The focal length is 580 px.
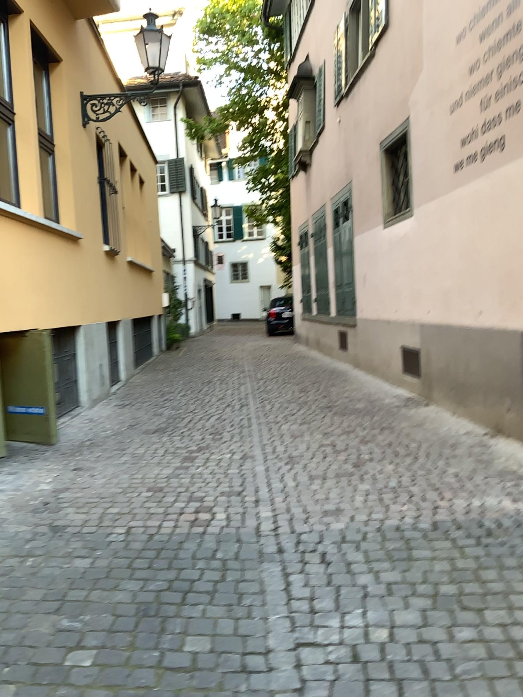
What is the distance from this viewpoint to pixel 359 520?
3.40 m

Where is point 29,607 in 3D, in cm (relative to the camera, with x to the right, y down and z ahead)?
(-97, 112, 246)

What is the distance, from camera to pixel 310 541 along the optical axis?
313 centimetres

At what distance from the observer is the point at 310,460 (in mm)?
4523

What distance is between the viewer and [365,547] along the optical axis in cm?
304

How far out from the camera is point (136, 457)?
472 cm

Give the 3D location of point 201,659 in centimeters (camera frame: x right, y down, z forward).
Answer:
(-22, 117, 215)

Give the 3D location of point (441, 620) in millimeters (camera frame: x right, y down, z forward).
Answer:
(719, 1113, 2320)

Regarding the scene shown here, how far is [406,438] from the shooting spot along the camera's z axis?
4.88m

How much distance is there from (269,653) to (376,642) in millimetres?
403

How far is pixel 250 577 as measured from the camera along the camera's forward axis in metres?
2.76

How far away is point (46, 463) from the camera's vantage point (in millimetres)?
4555

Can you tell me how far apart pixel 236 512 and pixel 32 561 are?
1202 millimetres

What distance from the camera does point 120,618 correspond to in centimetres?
238

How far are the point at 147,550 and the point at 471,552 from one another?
163 cm

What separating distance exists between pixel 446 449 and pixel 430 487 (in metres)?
0.82

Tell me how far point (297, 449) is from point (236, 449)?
0.51 metres
